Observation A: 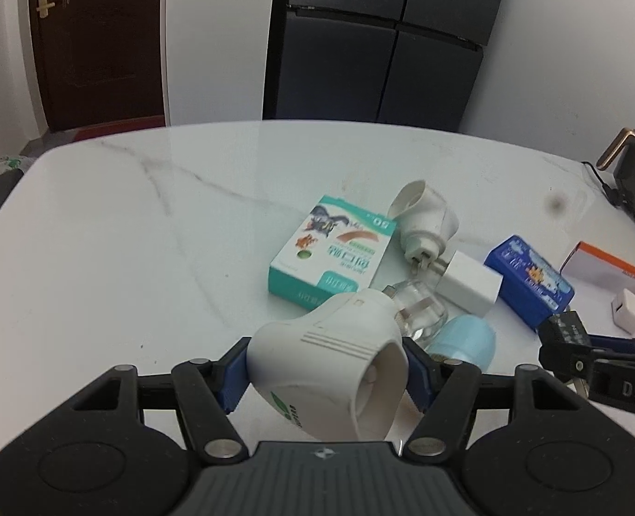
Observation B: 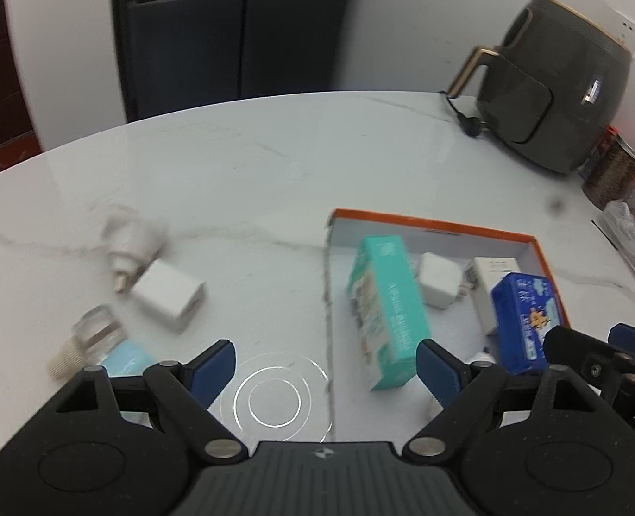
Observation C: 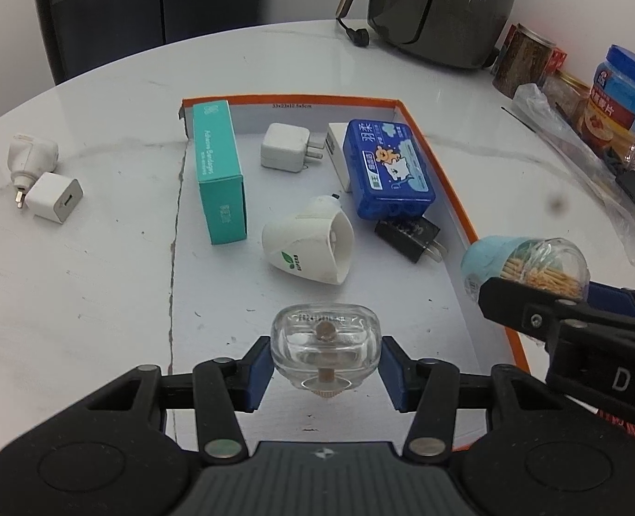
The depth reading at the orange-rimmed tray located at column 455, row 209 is 27 centimeters.
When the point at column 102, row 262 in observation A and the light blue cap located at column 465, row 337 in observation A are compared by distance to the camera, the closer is the light blue cap located at column 465, row 337 in observation A.
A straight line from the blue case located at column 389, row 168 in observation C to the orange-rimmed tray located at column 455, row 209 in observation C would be 6 centimeters long.
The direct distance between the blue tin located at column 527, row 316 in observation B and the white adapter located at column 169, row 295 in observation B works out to 29 centimeters.
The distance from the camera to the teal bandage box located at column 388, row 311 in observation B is 22 centimeters.
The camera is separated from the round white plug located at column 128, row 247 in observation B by 26 centimeters.
